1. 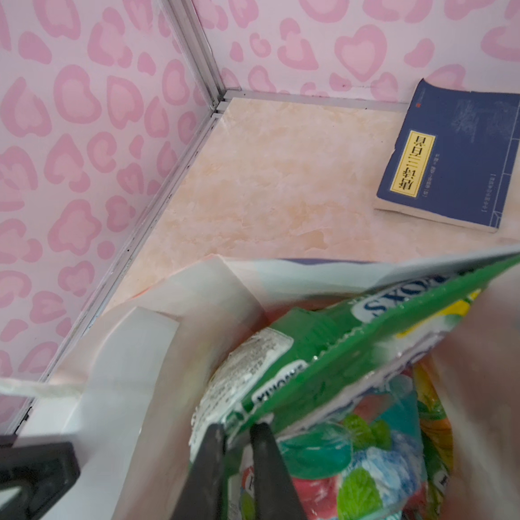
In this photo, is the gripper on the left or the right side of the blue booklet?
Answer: left
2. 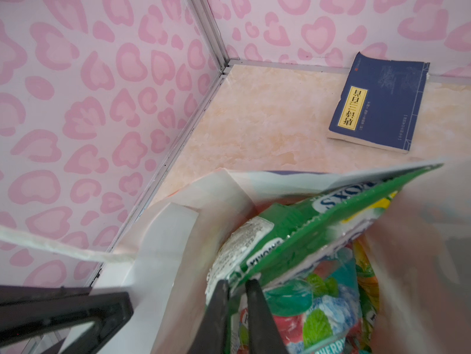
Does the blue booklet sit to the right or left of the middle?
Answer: right
